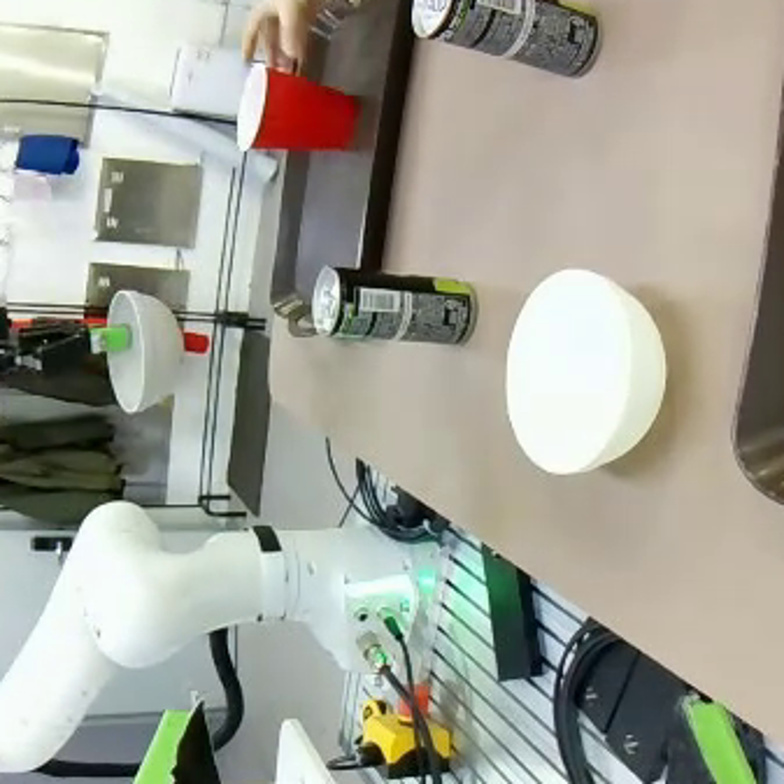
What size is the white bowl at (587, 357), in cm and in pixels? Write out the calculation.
Physical span ≈ 10.6 cm
Opposite edges: (587, 271), (587, 468)
Span in pixels = 468 - 271 = 197 px
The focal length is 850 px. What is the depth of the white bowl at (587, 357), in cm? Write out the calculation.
Distance = focal length × physical span / span in pixels = 850 × 10.6 / 197 = 45.7 cm
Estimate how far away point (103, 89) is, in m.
3.375
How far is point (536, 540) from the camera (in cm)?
58.1
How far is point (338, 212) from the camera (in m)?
0.808
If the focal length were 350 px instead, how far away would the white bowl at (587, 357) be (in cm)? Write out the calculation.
Distance = focal length × physical span / span in pixels = 350 × 10.6 / 197 = 18.8 cm
